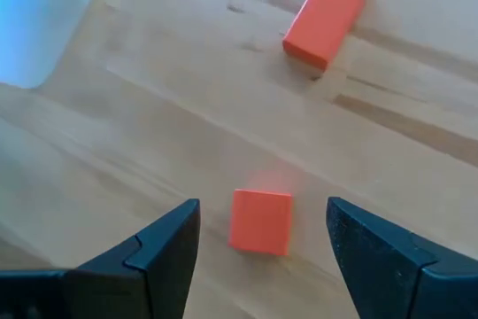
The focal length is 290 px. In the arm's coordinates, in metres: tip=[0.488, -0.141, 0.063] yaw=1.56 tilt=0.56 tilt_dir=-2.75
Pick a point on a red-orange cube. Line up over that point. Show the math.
Red-orange cube: pixel (261, 221)
Going straight down, the gripper lands at: (277, 207)
Offset right in the picture ≈ -0.008 m
Offset up in the picture ≈ -0.007 m
Picture right, in the arm's axes = (cos(yaw), sin(yaw)) = (cos(1.56), sin(1.56)) = (0.011, 1.000)
Picture up, in the arm's axes = (-sin(yaw), cos(yaw)) = (-1.000, 0.011)
Move = offset right × picture right + offset up × picture up = -0.008 × (0.011, 1.000) + (-0.007) × (-1.000, 0.011) = (0.007, -0.008) m
New position = tip + move = (0.488, -0.141) + (0.007, -0.008) = (0.495, -0.149) m
Length of the move = √(0.007² + (-0.008)²) = 0.011 m
Already lined up (within 0.02 m)? 0.011 < 0.02, so yes
